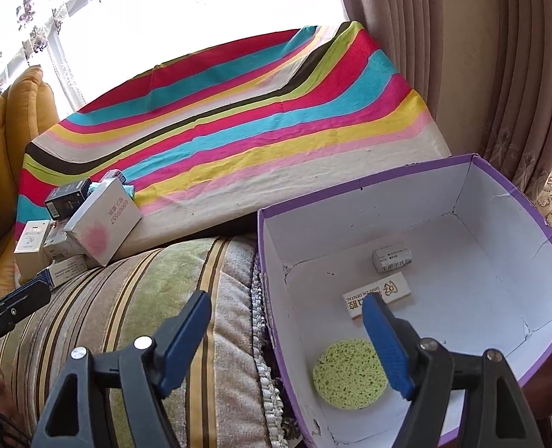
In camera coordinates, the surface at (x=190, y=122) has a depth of 483 mm.
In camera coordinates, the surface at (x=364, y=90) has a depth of 370 mm.
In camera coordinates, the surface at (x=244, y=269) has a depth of 222 mm.
